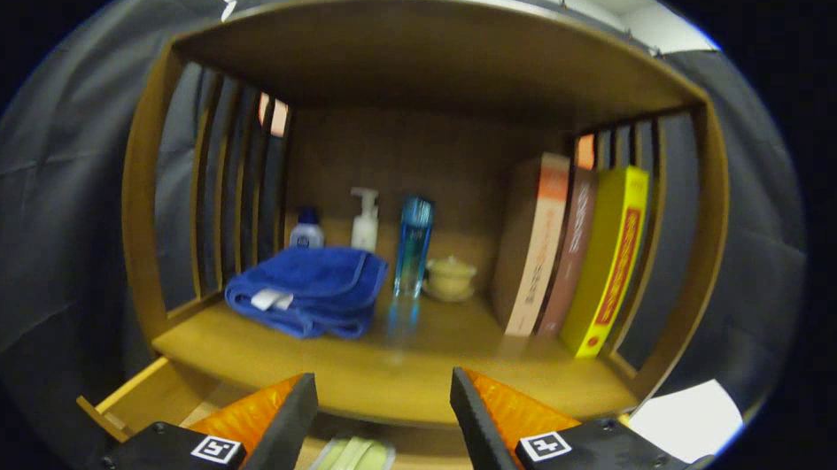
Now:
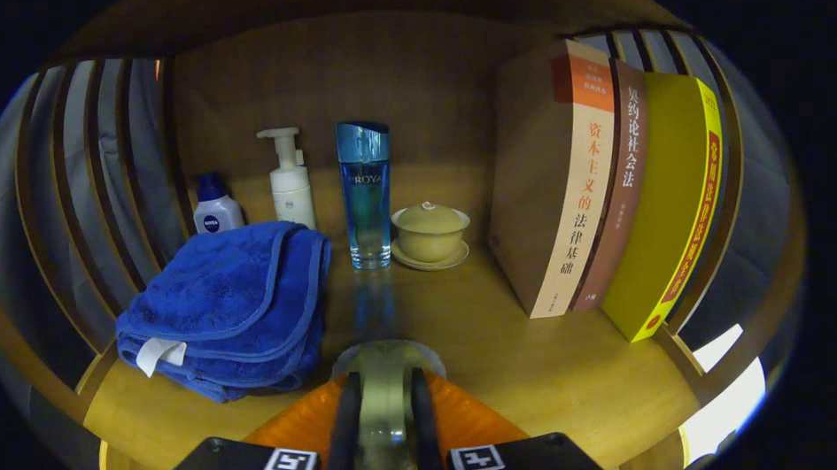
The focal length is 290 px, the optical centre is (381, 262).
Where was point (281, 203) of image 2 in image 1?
[357, 239]
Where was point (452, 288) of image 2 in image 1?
[457, 311]
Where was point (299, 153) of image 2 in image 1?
[376, 209]
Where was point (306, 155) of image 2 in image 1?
[379, 211]
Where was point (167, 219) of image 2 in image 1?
[271, 229]
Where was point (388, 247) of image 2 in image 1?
[420, 283]
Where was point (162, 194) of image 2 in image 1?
[272, 211]
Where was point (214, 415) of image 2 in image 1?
[294, 345]
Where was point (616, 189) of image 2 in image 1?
[565, 252]
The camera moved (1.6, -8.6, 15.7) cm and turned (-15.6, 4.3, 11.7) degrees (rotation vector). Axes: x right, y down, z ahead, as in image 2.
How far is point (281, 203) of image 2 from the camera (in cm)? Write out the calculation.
Match in image 1: (357, 239)
Lens distortion: too large to triangulate
Depth by eye ≈ 31.8 cm
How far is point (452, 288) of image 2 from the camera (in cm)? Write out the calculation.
Match in image 1: (457, 311)
Lens distortion: too large to triangulate
Depth by eye ≈ 29.7 cm
